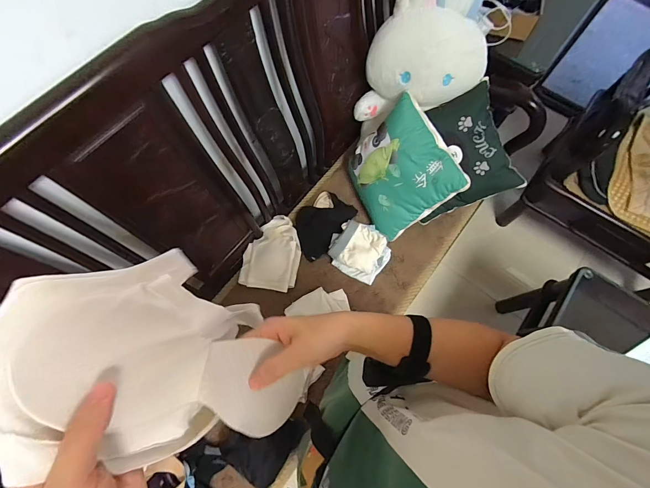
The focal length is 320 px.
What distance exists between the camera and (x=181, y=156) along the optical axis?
66.4 centimetres

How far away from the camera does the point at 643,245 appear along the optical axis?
3.671ft

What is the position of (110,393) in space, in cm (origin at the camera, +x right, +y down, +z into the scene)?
(-13.9, 9.7, 20.5)

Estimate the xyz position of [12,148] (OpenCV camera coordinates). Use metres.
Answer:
(-0.447, -0.138, 0.452)

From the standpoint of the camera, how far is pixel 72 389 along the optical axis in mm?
202

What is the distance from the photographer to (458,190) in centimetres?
90.6

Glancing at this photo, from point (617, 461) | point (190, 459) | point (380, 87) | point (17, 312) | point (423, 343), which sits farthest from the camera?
point (380, 87)

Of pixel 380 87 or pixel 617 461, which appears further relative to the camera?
pixel 380 87

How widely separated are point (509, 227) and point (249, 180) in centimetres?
130.8

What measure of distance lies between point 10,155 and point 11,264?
202mm

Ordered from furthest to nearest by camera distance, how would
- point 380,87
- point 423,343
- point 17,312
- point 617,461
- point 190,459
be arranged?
1. point 380,87
2. point 190,459
3. point 423,343
4. point 17,312
5. point 617,461

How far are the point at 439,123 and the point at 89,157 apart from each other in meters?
0.918

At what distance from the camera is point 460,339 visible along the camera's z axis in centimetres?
35.2

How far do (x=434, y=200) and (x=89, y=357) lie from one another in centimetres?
89.6

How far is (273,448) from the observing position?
83.6cm

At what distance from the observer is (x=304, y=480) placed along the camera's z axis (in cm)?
42.8

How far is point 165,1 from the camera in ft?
1.759

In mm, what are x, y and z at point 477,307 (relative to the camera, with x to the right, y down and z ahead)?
(715, 297, 1479)

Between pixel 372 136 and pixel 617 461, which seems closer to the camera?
pixel 617 461

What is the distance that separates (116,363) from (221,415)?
0.322ft

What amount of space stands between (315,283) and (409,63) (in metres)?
0.711

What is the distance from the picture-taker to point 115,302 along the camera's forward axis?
0.231 meters

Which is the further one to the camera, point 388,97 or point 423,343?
point 388,97
